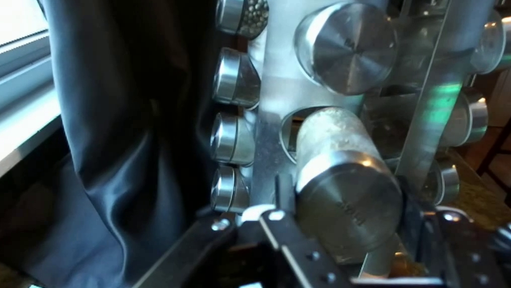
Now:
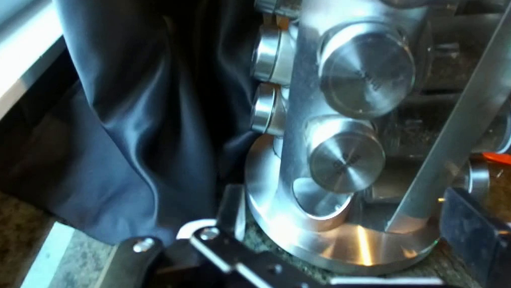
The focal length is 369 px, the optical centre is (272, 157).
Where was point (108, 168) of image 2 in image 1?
[86, 231]
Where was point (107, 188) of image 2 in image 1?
[82, 250]
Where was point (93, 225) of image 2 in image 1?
[64, 285]
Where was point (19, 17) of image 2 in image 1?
[24, 100]
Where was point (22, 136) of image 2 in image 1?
[10, 202]
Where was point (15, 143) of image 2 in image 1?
[2, 208]
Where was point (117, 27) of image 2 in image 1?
[107, 105]
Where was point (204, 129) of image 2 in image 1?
[179, 195]
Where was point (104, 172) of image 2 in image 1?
[82, 235]
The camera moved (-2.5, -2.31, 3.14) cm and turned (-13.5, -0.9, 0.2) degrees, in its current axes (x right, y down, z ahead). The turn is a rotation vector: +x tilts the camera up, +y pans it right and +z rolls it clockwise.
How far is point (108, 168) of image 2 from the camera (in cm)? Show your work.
Match in image 1: (86, 231)
Lens distortion: small
Corrected for the turn = (86, 231) rotated by (13.5, 0.9, -0.2) degrees = (97, 143)
Shift in y = 143 - 168 = -25 px
Pixels from centre = 143 - 157 = -14 px
Depth = (focal length × move down - pixels from centre × move ahead) / shift = (369 × (-2.31) - (-14) × 3.14) / (-25) = (-852.39 - (-43.96)) / (-25) = -808.43 / (-25) = 32.3 cm
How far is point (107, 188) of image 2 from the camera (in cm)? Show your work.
Match in image 1: (82, 250)
Lens distortion: small
Corrected for the turn = (82, 250) rotated by (13.5, 0.9, -0.2) degrees = (95, 161)
Shift in y = 161 - 188 = -27 px
Pixels from centre = 161 - 157 = 4 px
Depth = (focal length × move down - pixels from centre × move ahead) / shift = (369 × (-2.31) - 4 × 3.14) / (-27) = (-852.39 - 12.56) / (-27) = -864.95 / (-27) = 32.0 cm
